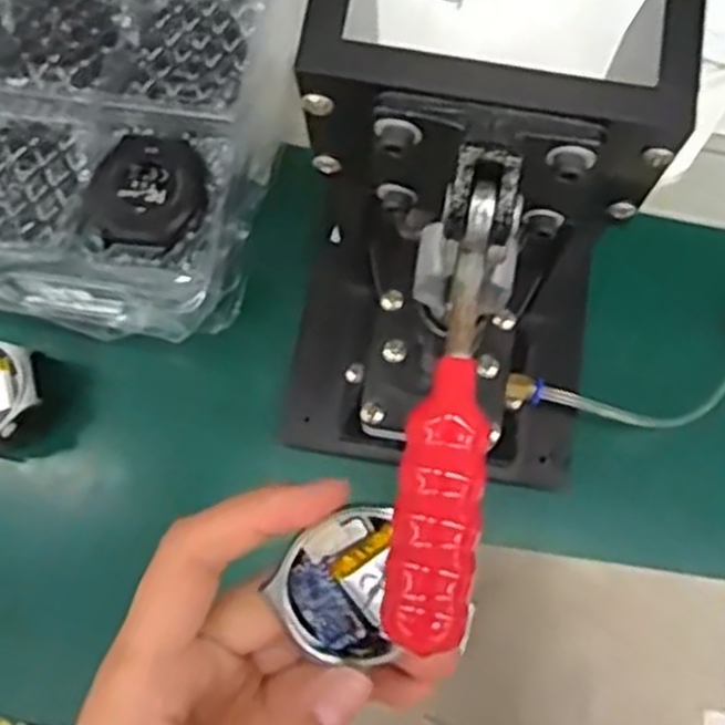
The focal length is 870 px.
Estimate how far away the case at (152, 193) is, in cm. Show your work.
Edge pixels: (83, 193), (208, 193)
Actual span ≈ 5.0 cm
Span in pixels = 208 - 83 = 125 px
Distance = focal length × actual span / span in pixels = 870 × 5.0 / 125 = 34.8 cm
